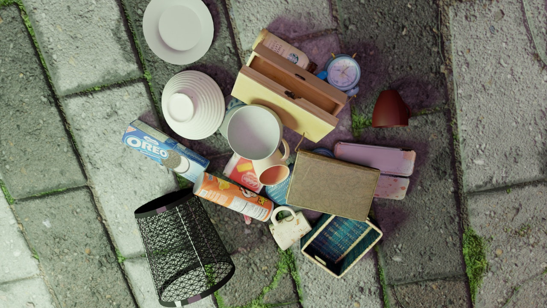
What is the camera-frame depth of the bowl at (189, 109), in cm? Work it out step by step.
Edge pixels: (193, 70), (193, 139)
True size parallel to the image plane ≈ 17.1 cm
Size in the image = 139 - 70 = 69 px
Focal length ≈ 390 px
Depth = focal length · true size / size in the image = 390 · 17.1 / 69 = 96.7 cm
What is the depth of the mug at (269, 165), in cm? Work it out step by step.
Edge pixels: (255, 173), (289, 149)
True size parallel to the image plane ≈ 10.7 cm
Size in the image = √((289 - 255)² + (173 - 149)²) = 42 px
Depth = focal length · true size / size in the image = 390 · 10.7 / 42 = 99.4 cm
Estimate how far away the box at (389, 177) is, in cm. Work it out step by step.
Edge pixels: (333, 152), (415, 161)
True size parallel to the image plane ≈ 22.0 cm
Size in the image = √((415 - 333)² + (161 - 152)²) = 82 px
Depth = focal length · true size / size in the image = 390 · 22.0 / 82 = 104.6 cm
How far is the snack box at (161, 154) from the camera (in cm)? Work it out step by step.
Edge pixels: (127, 127), (204, 171)
True size parallel to the image plane ≈ 23.4 cm
Size in the image = √((204 - 127)² + (171 - 127)²) = 89 px
Depth = focal length · true size / size in the image = 390 · 23.4 / 89 = 102.5 cm
